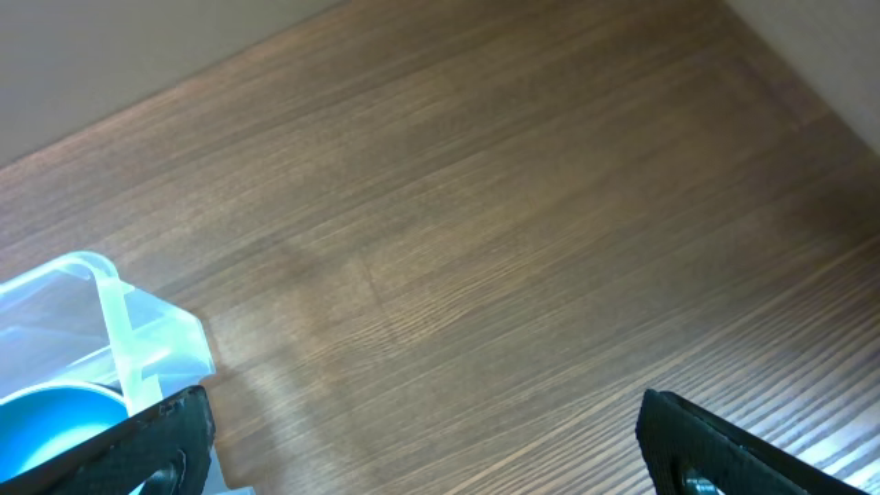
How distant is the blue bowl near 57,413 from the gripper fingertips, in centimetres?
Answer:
41.0
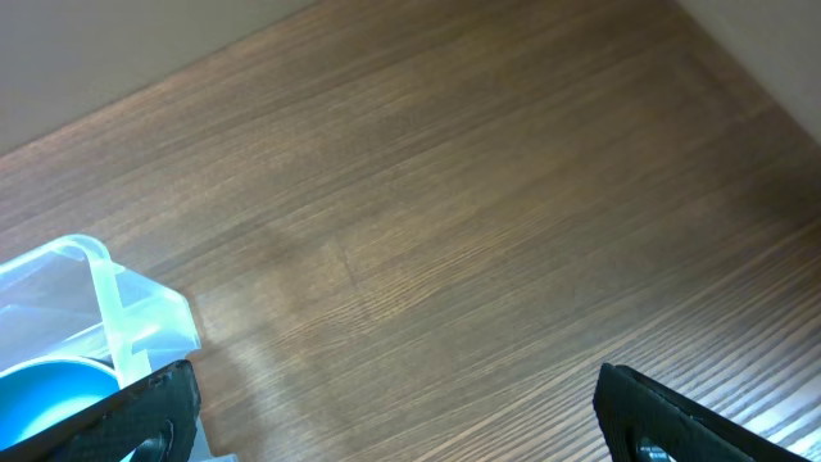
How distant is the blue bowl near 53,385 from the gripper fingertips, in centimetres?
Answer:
41.1
